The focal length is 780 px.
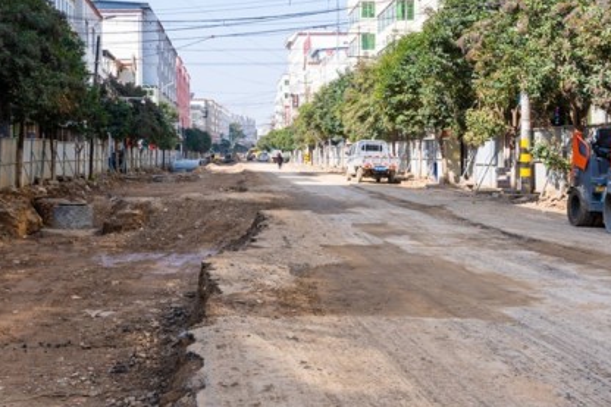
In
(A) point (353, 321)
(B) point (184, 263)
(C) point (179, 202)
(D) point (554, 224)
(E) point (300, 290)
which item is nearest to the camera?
(A) point (353, 321)

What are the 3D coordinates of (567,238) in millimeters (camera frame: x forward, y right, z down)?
(15499, 5043, 674)

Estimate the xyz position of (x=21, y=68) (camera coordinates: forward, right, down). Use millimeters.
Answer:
(21940, -8221, -3908)

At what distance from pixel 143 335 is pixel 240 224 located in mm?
11680

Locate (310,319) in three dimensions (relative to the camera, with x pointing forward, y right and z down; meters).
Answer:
(7.64, 0.05, 1.13)

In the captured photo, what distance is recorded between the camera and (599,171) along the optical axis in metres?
17.6

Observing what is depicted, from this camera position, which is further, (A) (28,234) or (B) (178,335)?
(A) (28,234)

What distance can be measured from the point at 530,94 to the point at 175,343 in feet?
58.2

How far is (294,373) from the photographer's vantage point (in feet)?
18.3

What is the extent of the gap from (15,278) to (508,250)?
27.6 ft

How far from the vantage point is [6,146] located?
28825 millimetres

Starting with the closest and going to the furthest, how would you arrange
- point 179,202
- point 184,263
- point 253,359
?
point 253,359 → point 184,263 → point 179,202

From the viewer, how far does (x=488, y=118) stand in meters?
31.2

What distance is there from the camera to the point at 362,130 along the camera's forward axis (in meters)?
58.3

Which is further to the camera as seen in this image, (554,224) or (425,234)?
(554,224)

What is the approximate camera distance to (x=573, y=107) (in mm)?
24208

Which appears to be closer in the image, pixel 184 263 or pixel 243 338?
pixel 243 338

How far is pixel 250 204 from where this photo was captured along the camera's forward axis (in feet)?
83.9

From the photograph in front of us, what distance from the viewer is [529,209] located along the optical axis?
79.9ft

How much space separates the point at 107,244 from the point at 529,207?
13381 mm

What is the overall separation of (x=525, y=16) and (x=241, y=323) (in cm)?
1785

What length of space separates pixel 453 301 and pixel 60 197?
23.3m

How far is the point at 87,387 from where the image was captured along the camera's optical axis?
6548 mm
